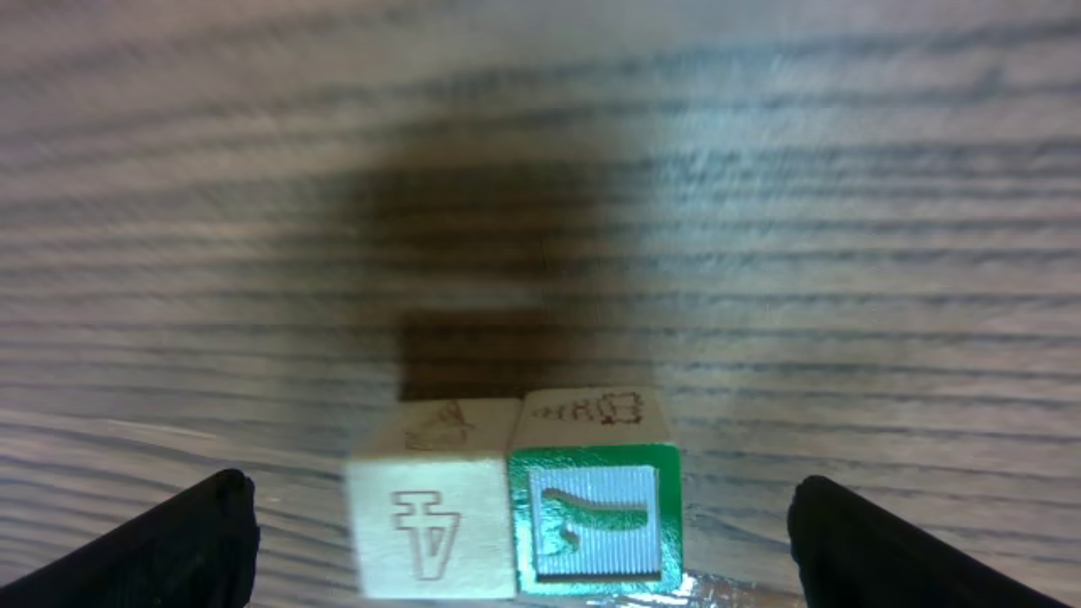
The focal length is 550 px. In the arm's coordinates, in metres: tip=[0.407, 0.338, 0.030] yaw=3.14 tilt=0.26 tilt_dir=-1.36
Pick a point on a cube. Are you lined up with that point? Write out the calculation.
Cube: pixel (426, 473)
Going straight down, the gripper lands at: (535, 493)
Gap right in the picture: about -0.020 m
Gap up in the picture: about 0.003 m
Picture right, in the arm's axes = (cos(yaw), sin(yaw)) = (cos(3.14), sin(3.14)) = (-1.000, 0.002)
Picture up, in the arm's axes = (-sin(yaw), cos(yaw)) = (-0.002, -1.000)
Move = gap right * picture right + gap up * picture up = -0.020 * (-1.000, 0.002) + 0.003 * (-0.002, -1.000) = (0.020, -0.003) m
Target = tip + move = (0.407, 0.338) + (0.020, -0.003) = (0.427, 0.335) m
Length of the move = sqrt(0.020^2 + (-0.003)^2) = 0.02022 m
Lined up (within 0.02 m)? 0.02022 >= 0.02, so no
